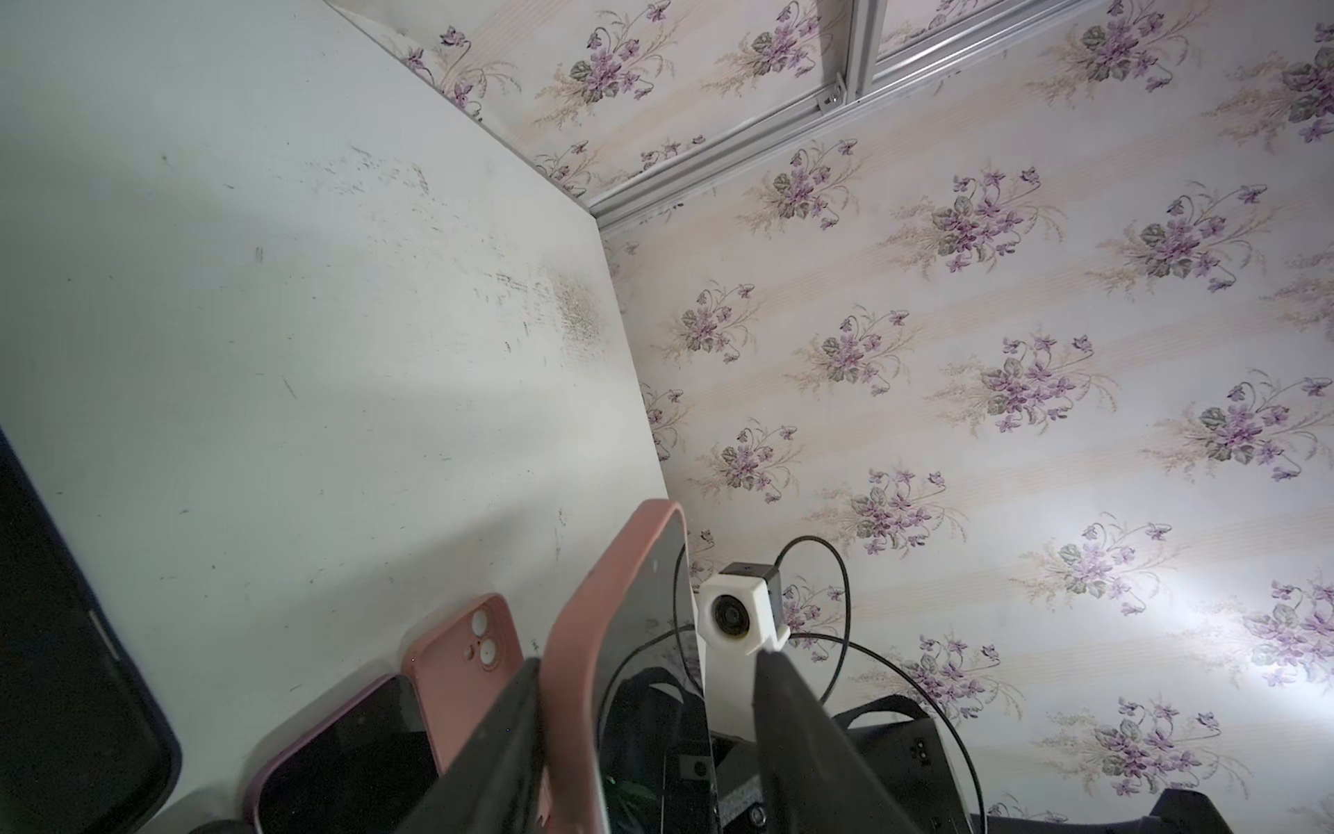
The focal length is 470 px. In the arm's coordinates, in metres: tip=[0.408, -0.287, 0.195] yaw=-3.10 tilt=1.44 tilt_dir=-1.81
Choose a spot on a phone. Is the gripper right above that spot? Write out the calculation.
Phone: at (344, 783)
Spot straight below the gripper: (159, 767)
Offset right in the picture ≈ 0.065 m
Offset up in the picture ≈ 0.005 m, ignoring height (the point only appears below the landing spot because of the viewpoint)
Picture right, in the arm's axes = (cos(yaw), sin(yaw)) = (cos(-3.10), sin(-3.10)) = (-0.999, -0.042)
Picture up, in the arm's axes = (-sin(yaw), cos(yaw)) = (0.042, -0.999)
Move = offset right × picture right + offset up × picture up = 0.065 × (-0.999, -0.042) + 0.005 × (0.042, -0.999) = (-0.065, -0.008) m
New position = tip + move = (0.408, -0.287) + (-0.065, -0.008) = (0.343, -0.295) m
Distance to move = √((-0.065)² + (-0.008)²) = 0.065 m
Lined up (within 0.02 m)? 0.065 ≥ 0.02, so no
